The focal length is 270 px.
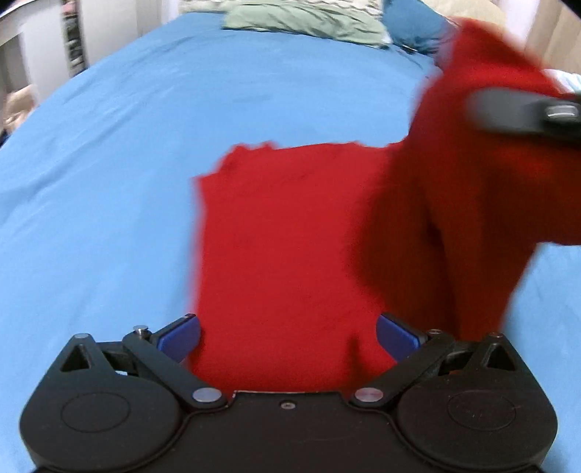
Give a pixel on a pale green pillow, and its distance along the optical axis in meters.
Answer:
(306, 18), 0.779 meters

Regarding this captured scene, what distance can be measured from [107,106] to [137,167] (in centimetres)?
20.5

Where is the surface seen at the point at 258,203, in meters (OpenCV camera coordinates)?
(-0.028, -0.030, 0.244)

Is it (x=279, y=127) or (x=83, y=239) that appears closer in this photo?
(x=83, y=239)

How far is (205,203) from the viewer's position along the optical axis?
236 millimetres

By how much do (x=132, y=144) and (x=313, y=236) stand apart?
0.810ft

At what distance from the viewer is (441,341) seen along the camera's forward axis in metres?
0.083

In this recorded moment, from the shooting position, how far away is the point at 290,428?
0.159ft

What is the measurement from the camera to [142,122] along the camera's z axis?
31.4 cm

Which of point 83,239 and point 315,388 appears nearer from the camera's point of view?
point 315,388

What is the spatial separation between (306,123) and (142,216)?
0.244 m

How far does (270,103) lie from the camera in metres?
0.382

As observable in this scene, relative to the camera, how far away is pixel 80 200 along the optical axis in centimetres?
21.9

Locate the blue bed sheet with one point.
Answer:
(107, 182)

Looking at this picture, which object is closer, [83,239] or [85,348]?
[85,348]

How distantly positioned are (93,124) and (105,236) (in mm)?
234

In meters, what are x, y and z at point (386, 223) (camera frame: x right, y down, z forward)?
(0.089, -0.012, 0.246)

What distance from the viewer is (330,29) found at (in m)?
0.797

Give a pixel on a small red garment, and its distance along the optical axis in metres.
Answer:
(283, 234), 0.226 metres

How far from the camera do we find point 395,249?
224mm

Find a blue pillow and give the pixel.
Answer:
(413,20)
